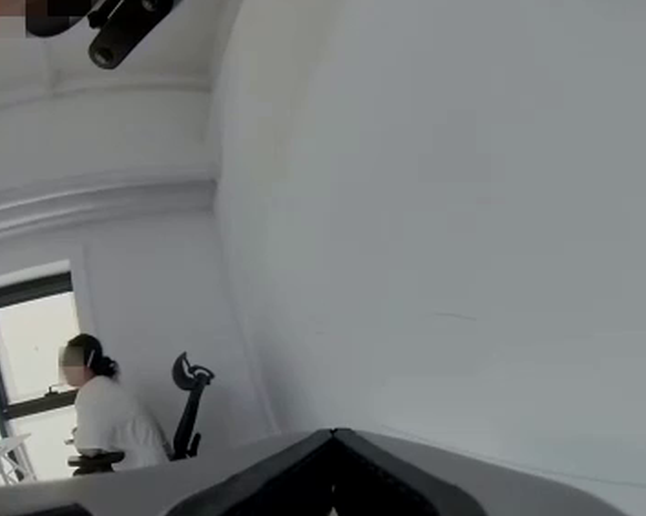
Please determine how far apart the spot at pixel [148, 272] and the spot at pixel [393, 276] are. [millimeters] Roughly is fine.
1705 millimeters.

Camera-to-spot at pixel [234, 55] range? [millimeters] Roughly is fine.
1181 millimeters.

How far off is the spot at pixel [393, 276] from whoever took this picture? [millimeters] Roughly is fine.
507 millimeters.

